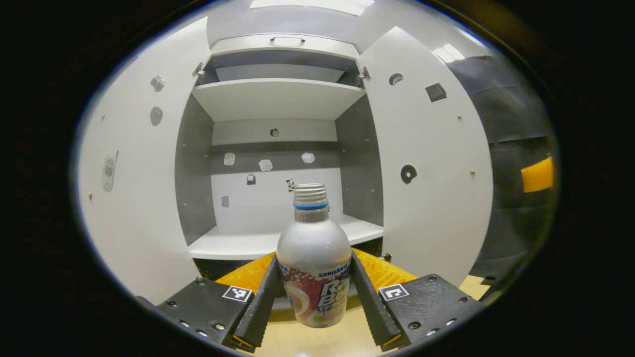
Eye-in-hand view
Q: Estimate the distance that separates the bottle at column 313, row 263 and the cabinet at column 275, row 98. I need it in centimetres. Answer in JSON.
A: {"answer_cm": 47.5}
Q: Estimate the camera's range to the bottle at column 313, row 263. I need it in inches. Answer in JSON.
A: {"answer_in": 3.6}
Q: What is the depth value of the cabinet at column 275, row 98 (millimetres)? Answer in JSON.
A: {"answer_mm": 403}
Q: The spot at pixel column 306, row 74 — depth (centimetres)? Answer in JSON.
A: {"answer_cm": 46.5}
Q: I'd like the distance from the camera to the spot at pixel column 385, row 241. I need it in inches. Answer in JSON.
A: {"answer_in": 13.4}
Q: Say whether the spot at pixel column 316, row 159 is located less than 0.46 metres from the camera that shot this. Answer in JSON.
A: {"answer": false}
